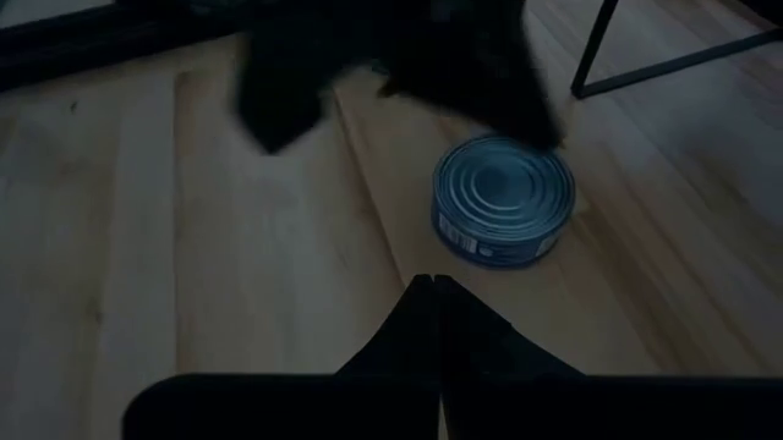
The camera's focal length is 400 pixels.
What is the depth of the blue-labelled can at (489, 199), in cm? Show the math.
Actual size ≈ 7.7 cm
Opposite edges: (434, 184), (567, 222)
Size in the image = √((567 - 434)² + (222 - 184)²) = 138 px
Depth = focal length · actual size / size in the image = 400 · 7.7 / 138 = 22.3 cm
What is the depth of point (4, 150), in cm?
33.4
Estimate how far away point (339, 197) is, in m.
0.283
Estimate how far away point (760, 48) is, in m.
0.336
